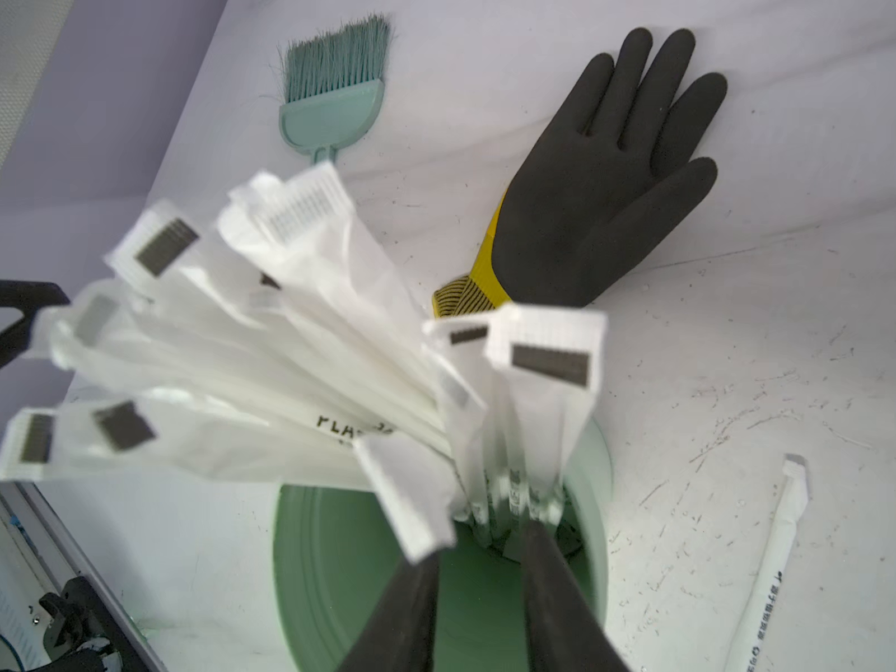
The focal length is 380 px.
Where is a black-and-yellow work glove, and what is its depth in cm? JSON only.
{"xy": [607, 185], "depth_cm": 24.2}
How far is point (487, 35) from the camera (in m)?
0.317
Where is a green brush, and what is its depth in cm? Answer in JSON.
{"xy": [334, 66], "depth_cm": 36.3}
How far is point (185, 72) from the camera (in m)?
0.462
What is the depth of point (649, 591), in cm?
21.6
